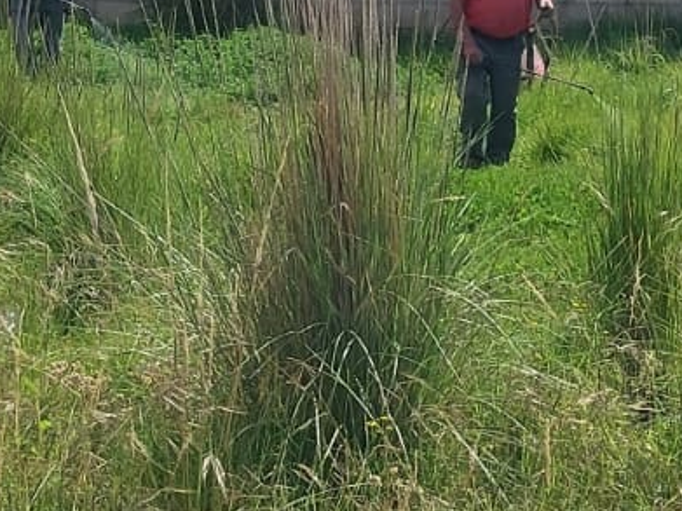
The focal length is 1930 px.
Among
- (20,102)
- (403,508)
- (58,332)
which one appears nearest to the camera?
(403,508)

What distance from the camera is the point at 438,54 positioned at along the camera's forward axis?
8.96m

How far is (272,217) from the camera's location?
4198 millimetres

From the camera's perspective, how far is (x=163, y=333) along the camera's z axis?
4.50 metres

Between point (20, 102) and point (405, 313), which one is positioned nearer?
point (405, 313)

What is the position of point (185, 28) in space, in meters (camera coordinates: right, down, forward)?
(-1.08, -1.57, 13.30)

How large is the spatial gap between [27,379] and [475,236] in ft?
4.27

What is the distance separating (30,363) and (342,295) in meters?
0.80

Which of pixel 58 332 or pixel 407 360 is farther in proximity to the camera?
pixel 58 332

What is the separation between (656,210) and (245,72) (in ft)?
4.45

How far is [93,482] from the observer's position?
13.2ft

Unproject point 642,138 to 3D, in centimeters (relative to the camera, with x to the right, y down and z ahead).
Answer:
(82, -32, 540)

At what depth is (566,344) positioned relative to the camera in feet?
16.2

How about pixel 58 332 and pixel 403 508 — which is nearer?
pixel 403 508

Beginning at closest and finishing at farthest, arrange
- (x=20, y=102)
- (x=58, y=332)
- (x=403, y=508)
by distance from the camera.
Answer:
(x=403, y=508) < (x=58, y=332) < (x=20, y=102)

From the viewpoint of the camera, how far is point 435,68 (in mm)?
7465

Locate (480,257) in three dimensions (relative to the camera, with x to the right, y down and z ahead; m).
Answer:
(0.36, 0.00, 5.11)

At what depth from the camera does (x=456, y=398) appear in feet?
14.3

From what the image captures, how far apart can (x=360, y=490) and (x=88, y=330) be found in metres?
1.33

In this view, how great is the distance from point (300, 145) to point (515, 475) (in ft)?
2.76

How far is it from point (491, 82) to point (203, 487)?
508 cm

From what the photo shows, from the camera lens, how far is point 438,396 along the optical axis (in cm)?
433

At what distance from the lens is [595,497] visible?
13.5ft
